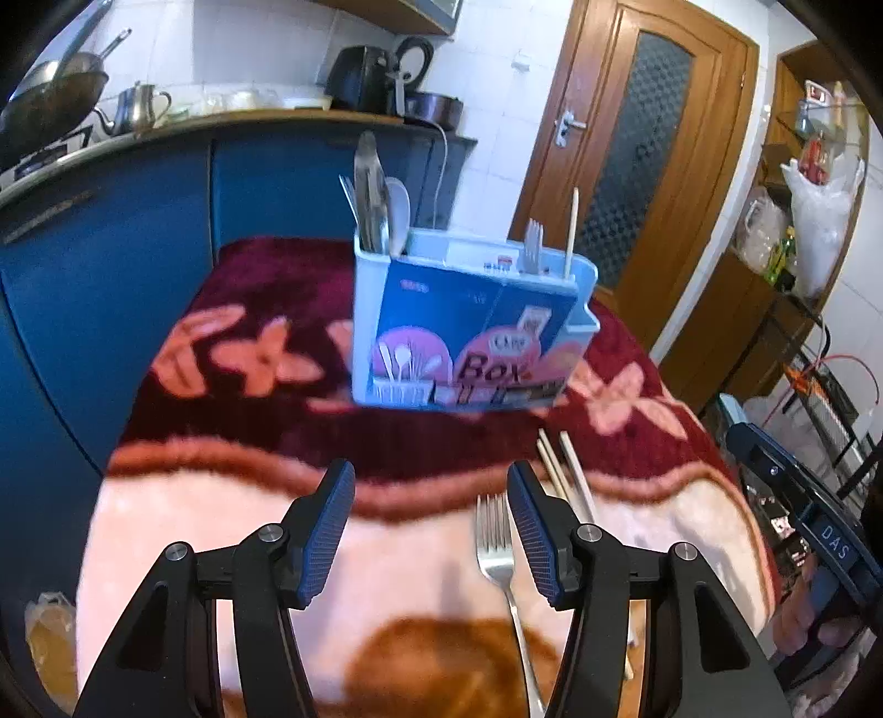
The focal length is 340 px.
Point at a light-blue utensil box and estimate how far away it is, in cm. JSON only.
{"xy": [452, 330], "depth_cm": 20.7}
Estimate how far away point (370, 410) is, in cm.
24.5
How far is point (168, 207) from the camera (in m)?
0.346
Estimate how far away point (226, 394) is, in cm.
24.0
